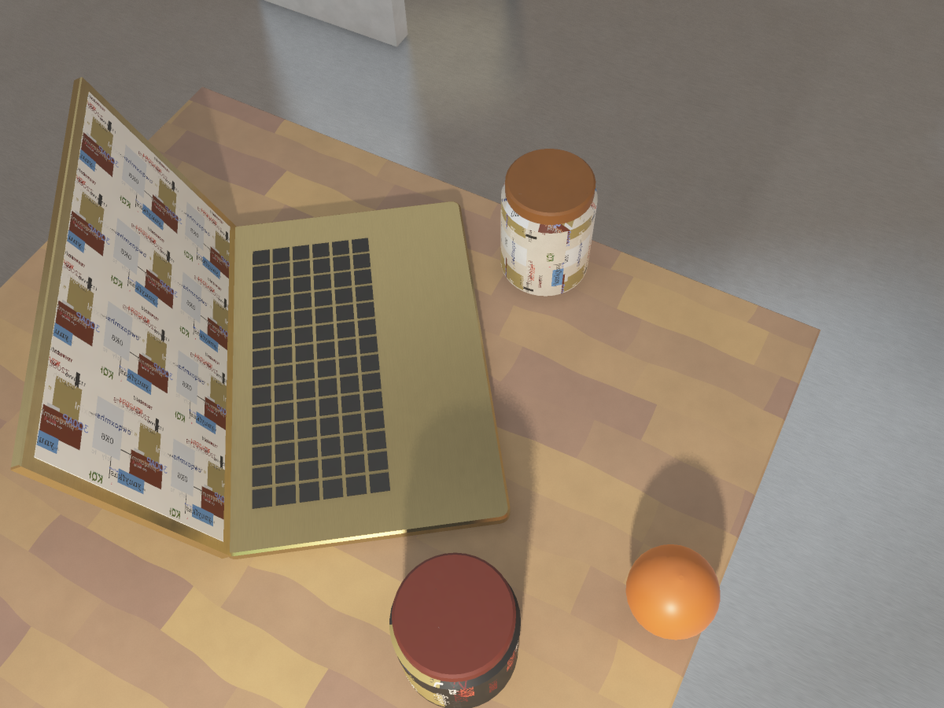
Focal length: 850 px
Less than 0.46 m between the lens and the laptop at 252,362? no
Compare the depth of the point at 200,420 and the jar at 455,630. Which is farther? the point at 200,420
how far away is the ball at 672,591 from the camera in this shot
In metres, please. 0.589 m
Find the distance between the point at 207,193 and the camera. In metres, please. 0.877 m
The point at 414,637 is how far from the camera? In metres, please. 0.542 m
